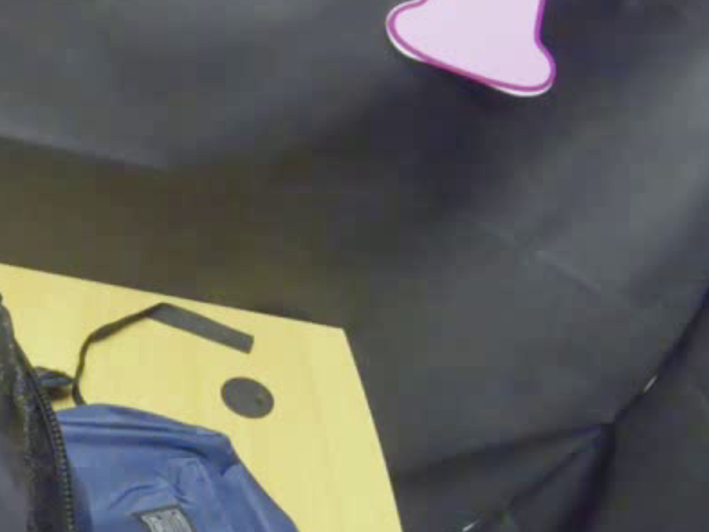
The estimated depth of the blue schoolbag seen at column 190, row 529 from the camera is 36.6 cm.
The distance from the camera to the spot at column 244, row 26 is 49.1 cm.
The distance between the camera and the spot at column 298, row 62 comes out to 51.6 cm.
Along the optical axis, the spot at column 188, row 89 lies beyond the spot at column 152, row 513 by 14.8 cm.
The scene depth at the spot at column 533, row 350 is 73.4 cm.
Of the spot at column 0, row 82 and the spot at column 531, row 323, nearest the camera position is the spot at column 0, row 82.
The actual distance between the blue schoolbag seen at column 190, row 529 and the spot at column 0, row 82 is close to 48.0 cm.
